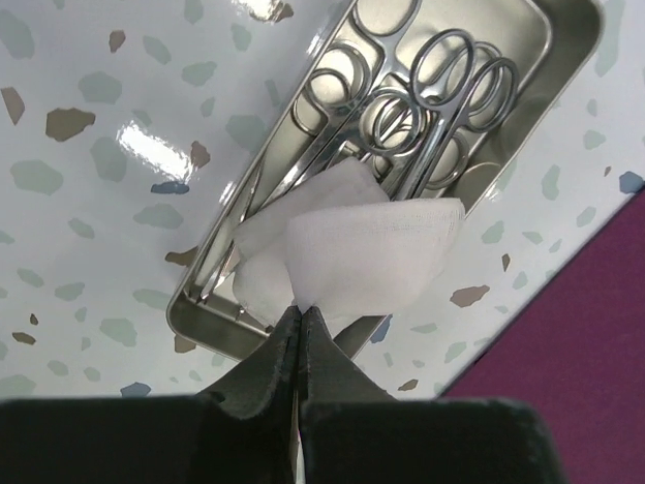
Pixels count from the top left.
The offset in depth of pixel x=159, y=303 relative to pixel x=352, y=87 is 2.8 cm.
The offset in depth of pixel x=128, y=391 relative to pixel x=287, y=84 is 5.0 cm.
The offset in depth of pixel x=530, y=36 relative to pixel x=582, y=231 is -4.3 cm.
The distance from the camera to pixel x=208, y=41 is 15.9 cm.
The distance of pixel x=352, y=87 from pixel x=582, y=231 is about 14.9 cm.
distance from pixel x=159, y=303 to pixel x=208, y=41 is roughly 12.2 cm
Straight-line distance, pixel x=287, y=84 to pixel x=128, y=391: 18.0 cm.
